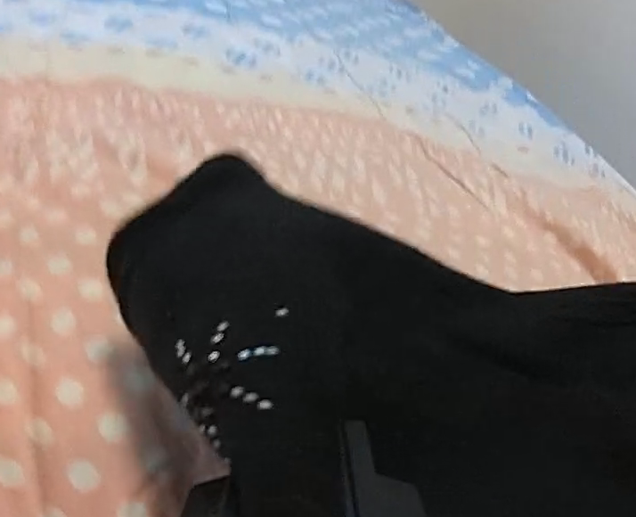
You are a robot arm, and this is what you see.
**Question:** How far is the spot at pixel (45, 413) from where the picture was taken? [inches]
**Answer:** 6.2in

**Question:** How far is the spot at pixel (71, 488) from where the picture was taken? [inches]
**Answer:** 5.6in

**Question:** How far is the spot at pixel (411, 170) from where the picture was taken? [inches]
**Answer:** 15.5in

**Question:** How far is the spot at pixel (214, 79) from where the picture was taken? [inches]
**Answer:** 16.3in

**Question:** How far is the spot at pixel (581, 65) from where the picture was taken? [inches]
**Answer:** 57.7in

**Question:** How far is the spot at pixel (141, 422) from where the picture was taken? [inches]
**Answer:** 6.7in

